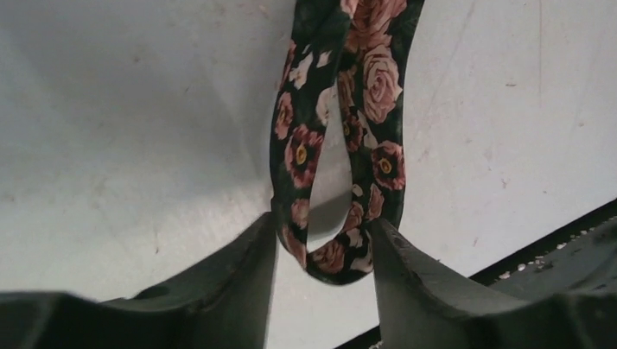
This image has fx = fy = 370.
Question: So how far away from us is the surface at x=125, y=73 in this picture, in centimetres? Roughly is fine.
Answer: 14 cm.

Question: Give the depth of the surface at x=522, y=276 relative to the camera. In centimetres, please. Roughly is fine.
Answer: 25 cm.

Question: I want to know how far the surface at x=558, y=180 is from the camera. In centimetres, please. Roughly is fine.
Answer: 22 cm.

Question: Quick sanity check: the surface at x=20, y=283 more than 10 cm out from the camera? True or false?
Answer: True.

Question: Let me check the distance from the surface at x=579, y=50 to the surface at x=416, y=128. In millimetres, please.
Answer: 102 mm.

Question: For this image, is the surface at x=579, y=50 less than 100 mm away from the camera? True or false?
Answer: False.

